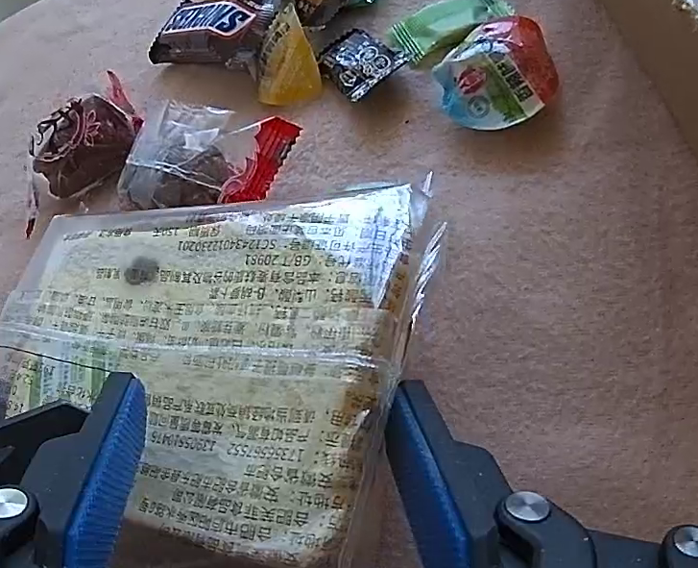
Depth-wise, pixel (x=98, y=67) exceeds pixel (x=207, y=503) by nineteen centimetres.
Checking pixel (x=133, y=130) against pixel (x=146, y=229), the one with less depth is pixel (x=146, y=229).
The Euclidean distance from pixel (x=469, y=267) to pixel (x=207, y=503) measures nine centimetres.
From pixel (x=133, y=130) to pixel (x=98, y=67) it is ten centimetres.
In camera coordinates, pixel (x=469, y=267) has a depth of sixteen centimetres.
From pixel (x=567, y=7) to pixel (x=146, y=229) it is seventeen centimetres.
